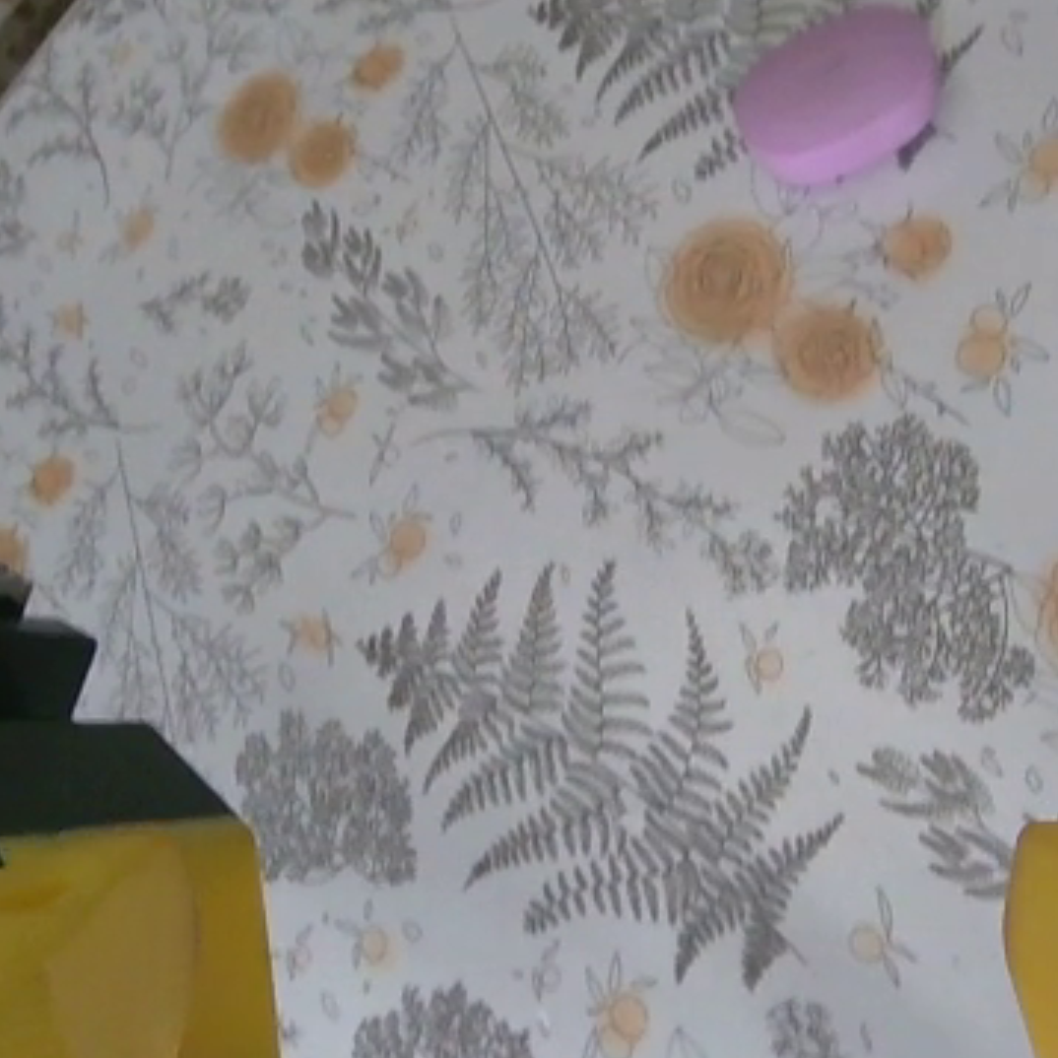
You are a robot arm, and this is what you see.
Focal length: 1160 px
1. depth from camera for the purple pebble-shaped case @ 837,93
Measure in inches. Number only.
12.9
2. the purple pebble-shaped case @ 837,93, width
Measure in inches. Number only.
2.3
